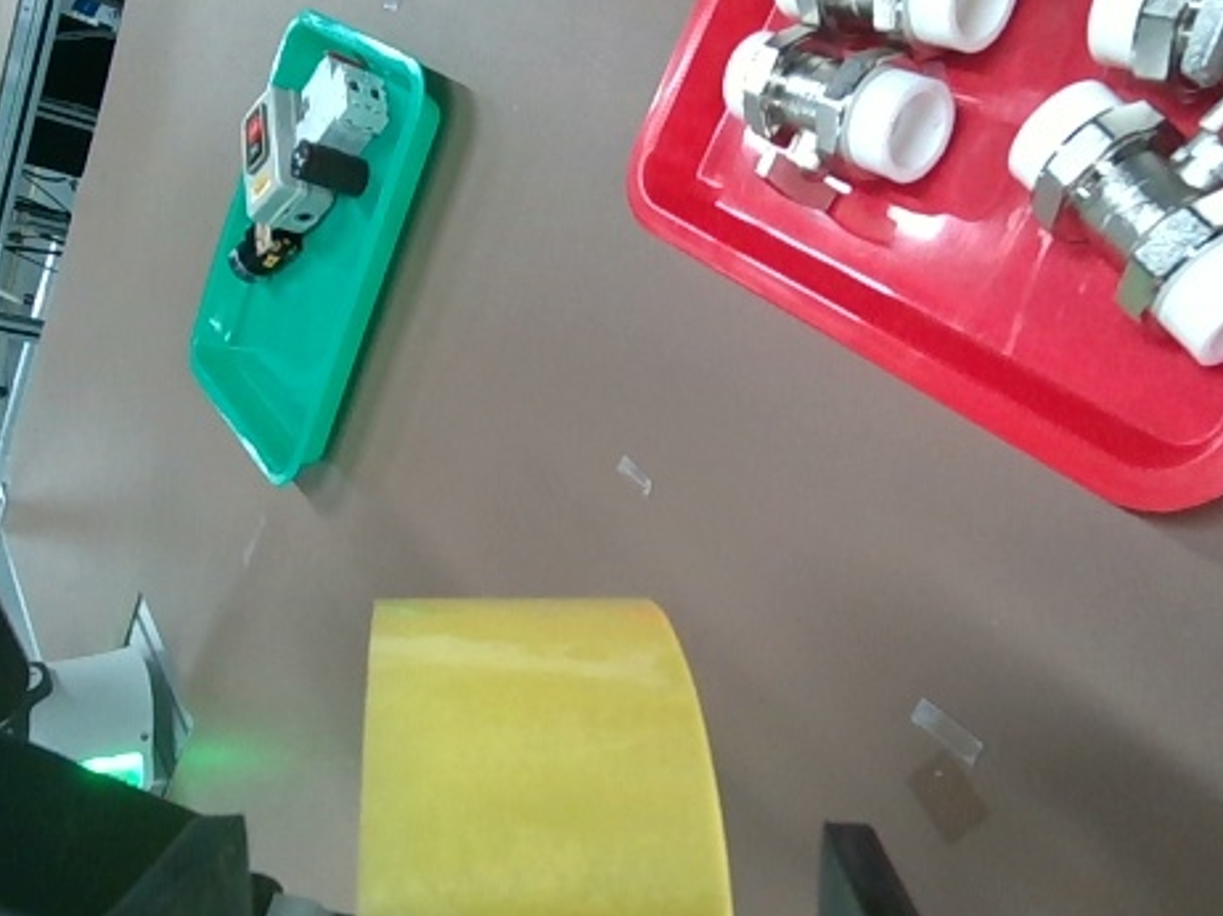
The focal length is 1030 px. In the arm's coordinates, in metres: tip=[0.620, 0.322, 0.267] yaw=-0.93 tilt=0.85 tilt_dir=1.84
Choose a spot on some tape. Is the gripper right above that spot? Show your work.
Tape: pixel (541, 819)
Spot straight below the gripper: (545, 851)
Error right in the picture ≈ 0.010 m
Error up in the picture ≈ 0.006 m
Picture right, in the arm's axes = (cos(yaw), sin(yaw)) = (cos(-0.93), sin(-0.93)) = (0.598, -0.802)
Picture up, in the arm's axes = (-sin(yaw), cos(yaw)) = (0.802, 0.598)
Move = error right × picture right + error up × picture up = 0.010 × (0.598, -0.802) + 0.006 × (0.802, 0.598) = (0.011, -0.004) m
Goal = tip + move = (0.620, 0.322) + (0.011, -0.004) = (0.631, 0.318) m
Distance to move = √(0.011² + (-0.004)²) = 0.012 m
Lined up (within 0.02 m)? 0.012 < 0.02, so yes
